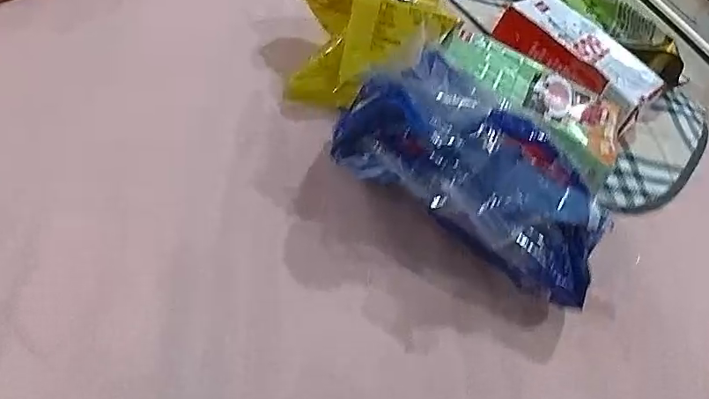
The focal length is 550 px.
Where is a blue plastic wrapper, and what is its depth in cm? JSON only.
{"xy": [491, 177], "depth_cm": 15.8}
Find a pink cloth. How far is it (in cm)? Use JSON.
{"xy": [50, 229], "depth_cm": 14.5}
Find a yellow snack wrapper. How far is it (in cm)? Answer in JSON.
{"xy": [369, 18], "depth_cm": 19.0}
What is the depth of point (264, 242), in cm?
16.9
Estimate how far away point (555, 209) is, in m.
0.164
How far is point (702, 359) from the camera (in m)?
0.200
